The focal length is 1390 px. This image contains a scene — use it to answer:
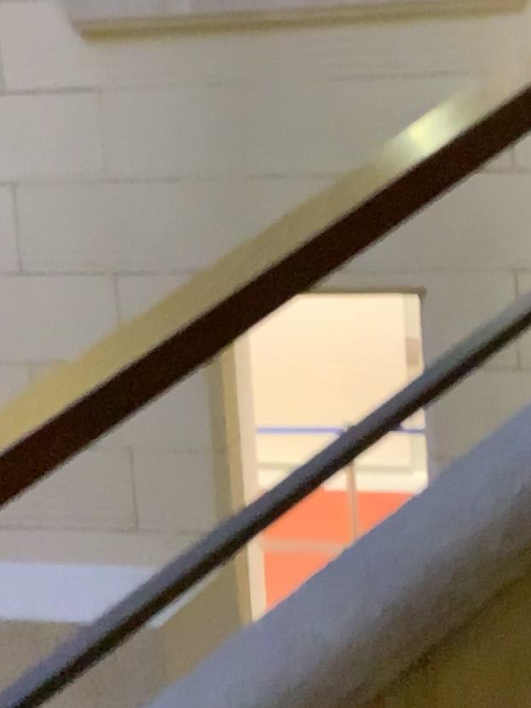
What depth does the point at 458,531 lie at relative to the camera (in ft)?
5.12

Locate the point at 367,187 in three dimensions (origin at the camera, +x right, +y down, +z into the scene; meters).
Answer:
(0.11, -0.17, 1.45)

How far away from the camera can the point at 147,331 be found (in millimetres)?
1387

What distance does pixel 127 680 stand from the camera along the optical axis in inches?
64.6

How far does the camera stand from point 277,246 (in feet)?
4.66

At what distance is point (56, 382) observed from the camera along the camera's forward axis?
4.46 feet

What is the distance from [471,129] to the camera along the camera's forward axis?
146 centimetres

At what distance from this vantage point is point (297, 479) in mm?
1462

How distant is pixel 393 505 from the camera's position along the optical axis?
1.73 m

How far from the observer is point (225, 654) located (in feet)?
5.23
